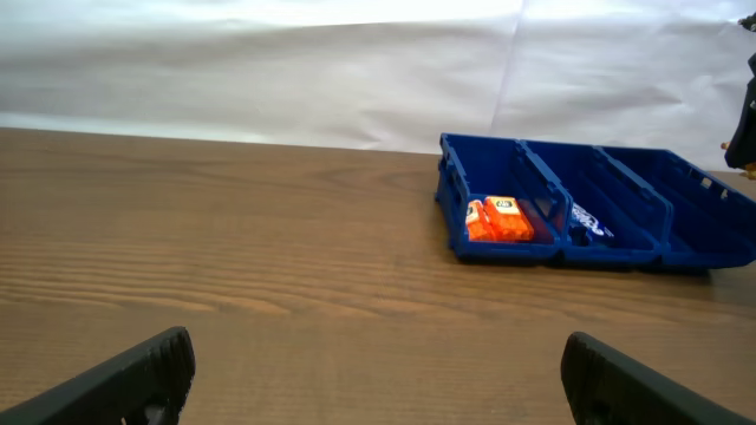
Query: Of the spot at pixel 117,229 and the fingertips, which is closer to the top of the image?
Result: The spot at pixel 117,229.
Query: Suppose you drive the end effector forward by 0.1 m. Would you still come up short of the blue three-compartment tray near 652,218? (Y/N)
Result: Y.
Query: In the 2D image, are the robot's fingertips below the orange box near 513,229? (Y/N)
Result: Y.
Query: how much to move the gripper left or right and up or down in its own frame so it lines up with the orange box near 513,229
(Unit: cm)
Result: 12.7 cm right / 11.3 cm down.
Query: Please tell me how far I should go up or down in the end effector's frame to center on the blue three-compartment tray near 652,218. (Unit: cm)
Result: 9.9 cm down.
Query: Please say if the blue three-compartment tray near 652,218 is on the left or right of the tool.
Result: Right.
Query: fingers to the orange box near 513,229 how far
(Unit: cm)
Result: 32.4 cm.
